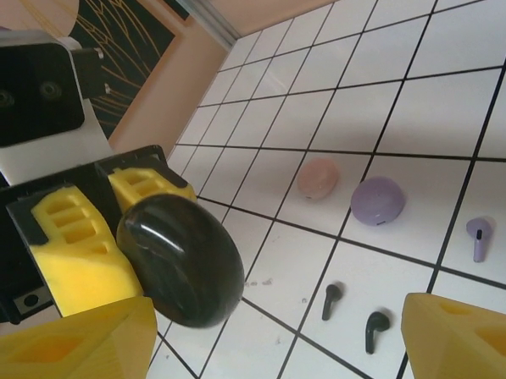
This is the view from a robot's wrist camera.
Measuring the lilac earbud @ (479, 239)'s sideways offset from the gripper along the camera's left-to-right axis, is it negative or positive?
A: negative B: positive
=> B: positive
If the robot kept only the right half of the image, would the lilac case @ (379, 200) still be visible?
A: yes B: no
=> A: yes
